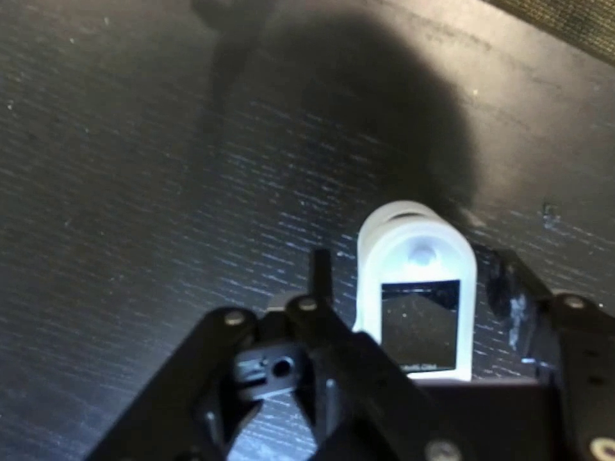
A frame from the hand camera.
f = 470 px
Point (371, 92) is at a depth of 16.4 centimetres.
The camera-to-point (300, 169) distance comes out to 17.2 centimetres.
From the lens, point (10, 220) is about 17.9 centimetres away.
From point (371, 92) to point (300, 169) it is 3.7 centimetres.
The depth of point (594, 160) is 16.9 centimetres.
